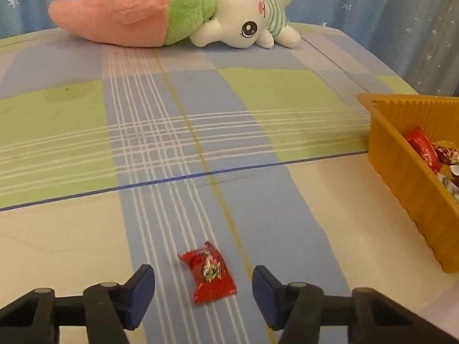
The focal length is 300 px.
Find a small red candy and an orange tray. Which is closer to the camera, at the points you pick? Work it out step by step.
Small red candy: pixel (215, 284), depth ~ 18.5 cm
Orange tray: pixel (451, 119), depth ~ 32.5 cm
Depths: 18.5 < 32.5
Closer to the camera: small red candy
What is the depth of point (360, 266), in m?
0.213
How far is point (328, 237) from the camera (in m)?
0.228
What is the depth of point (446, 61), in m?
0.836
